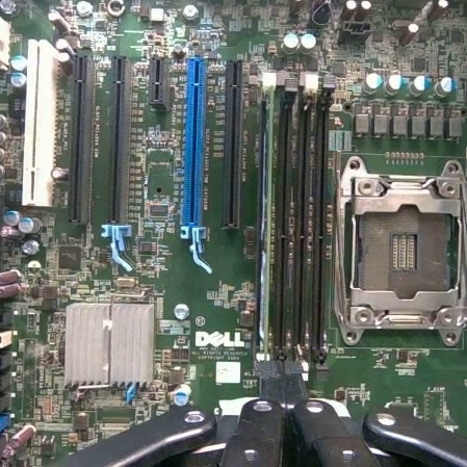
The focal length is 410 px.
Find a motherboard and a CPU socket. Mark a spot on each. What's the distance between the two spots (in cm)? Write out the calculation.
Motherboard: at (187, 311), depth ≈ 22.6 cm
CPU socket: at (406, 251), depth ≈ 22.9 cm
Offset in the image plane ≈ 12.6 cm
Depth offset = 22.9 - 22.6 = 0.3 cm
Total distance = sqrt(offset in the image plane^2 + depth offset^2) = sqrt(12.6^2 + 0.3^2) = 12.6 cm
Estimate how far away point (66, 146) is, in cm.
22.7
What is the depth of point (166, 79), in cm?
22.5
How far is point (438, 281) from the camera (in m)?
0.228
